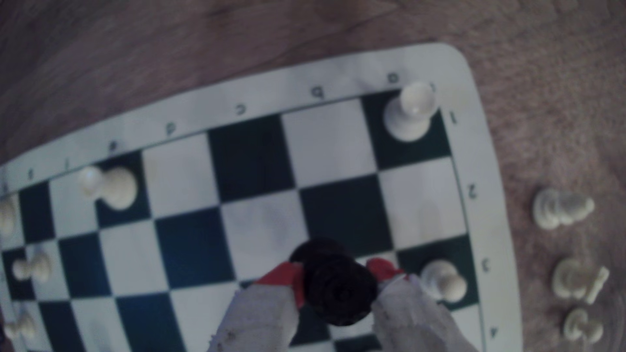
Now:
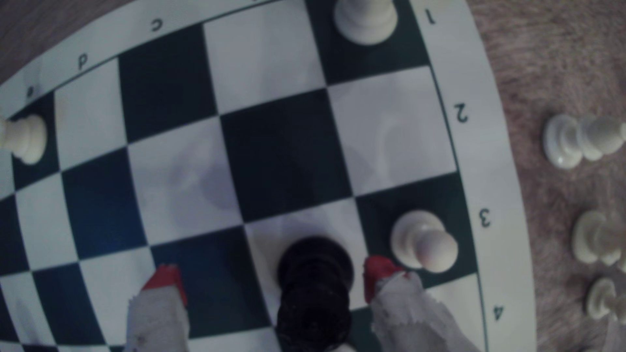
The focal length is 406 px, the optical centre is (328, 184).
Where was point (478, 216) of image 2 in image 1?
[481, 264]
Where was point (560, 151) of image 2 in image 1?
[543, 217]
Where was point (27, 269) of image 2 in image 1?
[110, 294]
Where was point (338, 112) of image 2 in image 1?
[385, 190]
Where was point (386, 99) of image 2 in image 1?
[419, 182]
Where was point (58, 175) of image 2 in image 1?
[150, 222]
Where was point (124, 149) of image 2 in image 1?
[217, 207]
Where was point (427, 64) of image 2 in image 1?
[450, 154]
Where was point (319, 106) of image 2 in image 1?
[372, 186]
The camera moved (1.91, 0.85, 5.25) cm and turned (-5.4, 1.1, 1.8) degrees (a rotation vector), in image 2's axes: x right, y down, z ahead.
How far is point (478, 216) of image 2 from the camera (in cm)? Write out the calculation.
Same point in image 1: (481, 264)
Lens distortion: too large to triangulate
Estimated depth ~ 13.1 cm
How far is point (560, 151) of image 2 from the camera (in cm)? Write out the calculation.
Same point in image 1: (543, 217)
Lens distortion: too large to triangulate
Estimated depth ~ 12.6 cm
